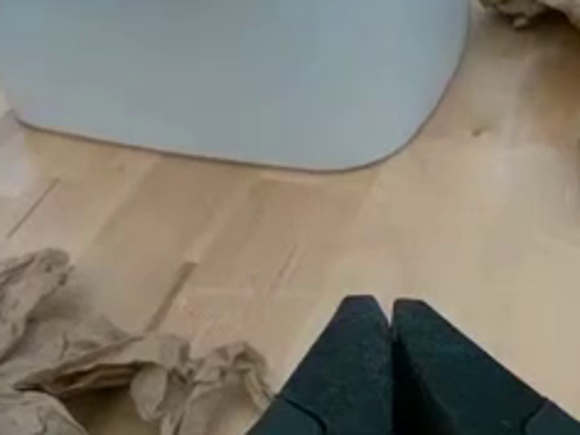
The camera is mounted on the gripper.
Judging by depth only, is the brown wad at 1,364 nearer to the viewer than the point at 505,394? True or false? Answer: False
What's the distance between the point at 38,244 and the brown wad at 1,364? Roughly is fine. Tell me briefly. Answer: About 6 centimeters apart.
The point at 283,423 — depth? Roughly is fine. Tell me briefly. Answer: Depth: 7 centimeters.
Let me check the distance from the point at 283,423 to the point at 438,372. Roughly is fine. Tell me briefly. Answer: Just about 2 centimeters.
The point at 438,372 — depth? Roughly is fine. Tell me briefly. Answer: 8 centimeters from the camera.
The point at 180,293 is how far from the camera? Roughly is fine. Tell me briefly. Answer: That's 26 centimeters.
